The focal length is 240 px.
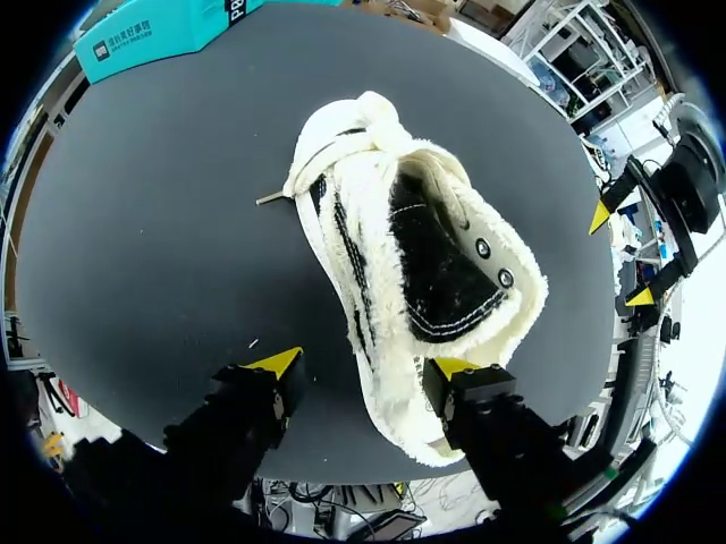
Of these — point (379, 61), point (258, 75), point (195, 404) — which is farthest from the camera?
point (379, 61)

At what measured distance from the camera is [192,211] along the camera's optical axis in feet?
0.48

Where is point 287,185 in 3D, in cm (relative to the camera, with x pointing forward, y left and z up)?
(15.5, 5.4, 5.7)

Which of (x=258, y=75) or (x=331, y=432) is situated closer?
(x=331, y=432)

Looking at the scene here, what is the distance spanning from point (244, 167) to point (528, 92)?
59.5 centimetres

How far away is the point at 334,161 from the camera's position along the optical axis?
11.2 cm

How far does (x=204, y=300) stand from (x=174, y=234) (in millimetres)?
60

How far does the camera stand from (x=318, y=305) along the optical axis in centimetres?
15.9

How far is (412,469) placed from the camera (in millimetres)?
151

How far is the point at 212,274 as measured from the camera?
14.4cm

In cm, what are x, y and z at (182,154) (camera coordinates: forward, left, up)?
(14.9, 16.2, 9.9)

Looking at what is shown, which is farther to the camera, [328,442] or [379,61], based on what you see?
[379,61]

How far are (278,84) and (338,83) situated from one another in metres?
0.06

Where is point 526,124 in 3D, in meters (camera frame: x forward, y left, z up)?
(0.288, -0.277, 0.245)

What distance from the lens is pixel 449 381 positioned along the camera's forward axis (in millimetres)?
76

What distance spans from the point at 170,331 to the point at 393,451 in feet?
0.64

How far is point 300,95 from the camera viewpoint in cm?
18.6

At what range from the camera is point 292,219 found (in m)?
0.16

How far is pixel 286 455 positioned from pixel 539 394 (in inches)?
10.76

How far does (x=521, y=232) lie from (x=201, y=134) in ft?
1.11

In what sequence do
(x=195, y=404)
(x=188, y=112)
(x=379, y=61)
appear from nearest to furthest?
(x=195, y=404) → (x=188, y=112) → (x=379, y=61)

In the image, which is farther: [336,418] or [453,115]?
[453,115]

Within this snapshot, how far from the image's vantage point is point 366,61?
0.22 metres
